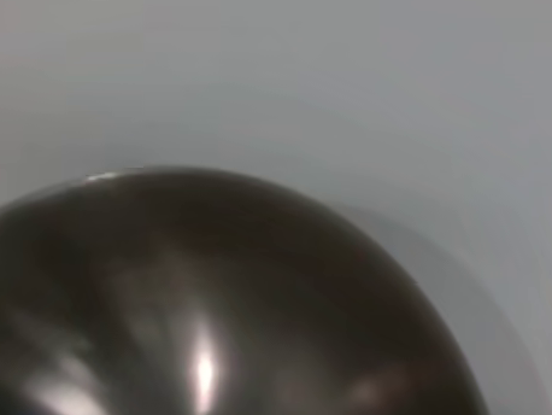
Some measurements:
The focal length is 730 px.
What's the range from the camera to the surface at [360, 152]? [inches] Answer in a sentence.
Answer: I'd estimate 13.1 inches.
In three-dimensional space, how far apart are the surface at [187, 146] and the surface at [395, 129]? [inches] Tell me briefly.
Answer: Estimated: 3.9 inches.
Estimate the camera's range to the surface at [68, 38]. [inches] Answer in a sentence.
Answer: I'd say 14.8 inches.
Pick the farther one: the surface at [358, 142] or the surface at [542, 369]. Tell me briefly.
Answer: the surface at [358, 142]
